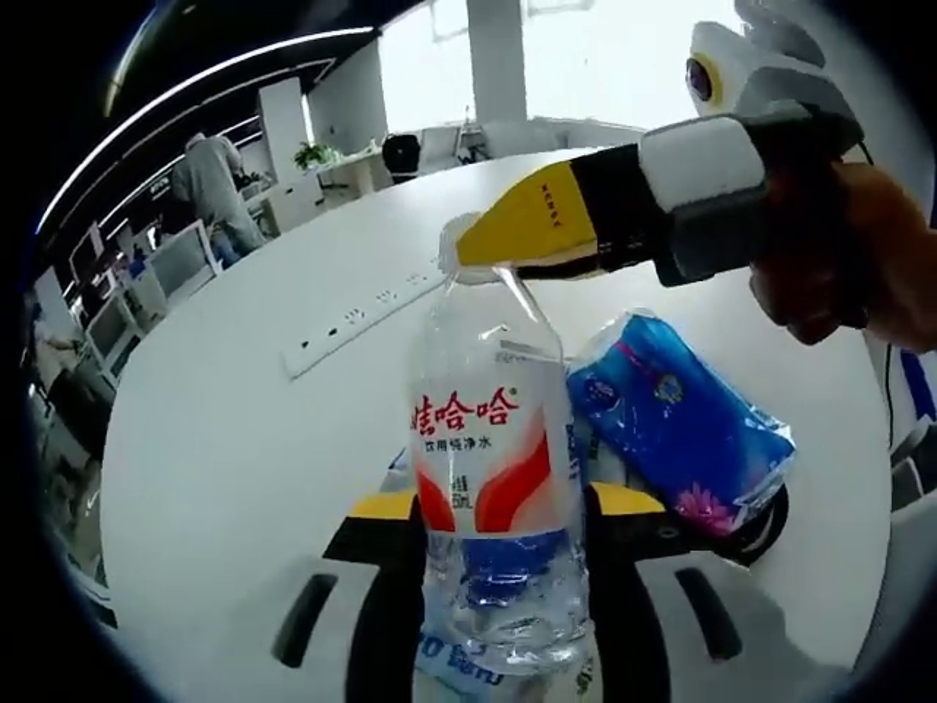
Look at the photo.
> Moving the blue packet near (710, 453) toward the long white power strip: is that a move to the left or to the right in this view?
left
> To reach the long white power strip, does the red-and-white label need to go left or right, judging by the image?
left
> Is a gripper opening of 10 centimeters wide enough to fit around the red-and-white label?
yes
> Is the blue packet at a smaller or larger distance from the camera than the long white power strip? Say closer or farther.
closer
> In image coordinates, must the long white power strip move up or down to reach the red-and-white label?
down
